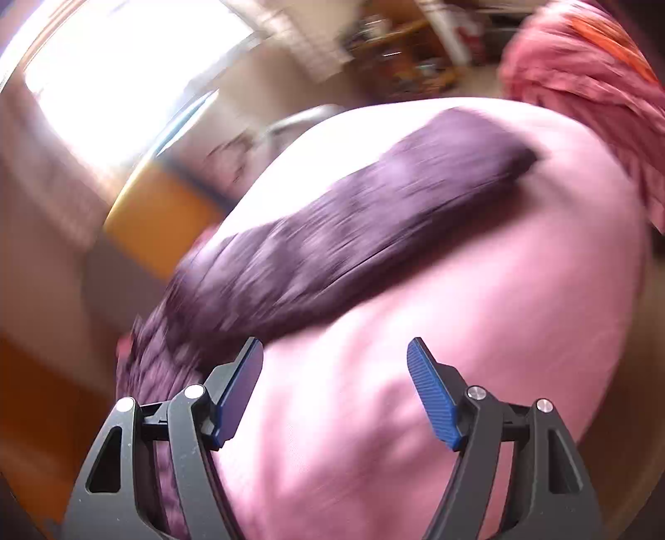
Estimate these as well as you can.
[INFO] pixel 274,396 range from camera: 181 mm
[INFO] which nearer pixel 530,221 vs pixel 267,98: pixel 530,221
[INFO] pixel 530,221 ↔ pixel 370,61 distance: 1613 mm
